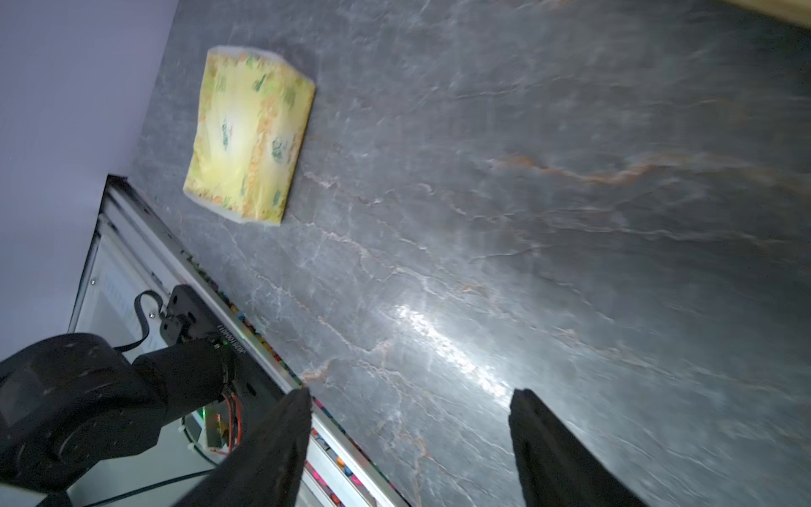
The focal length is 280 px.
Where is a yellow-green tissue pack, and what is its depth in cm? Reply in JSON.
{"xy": [257, 94], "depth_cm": 22.2}
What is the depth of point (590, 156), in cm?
17.1
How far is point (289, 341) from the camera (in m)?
0.264
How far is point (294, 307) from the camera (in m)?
0.261
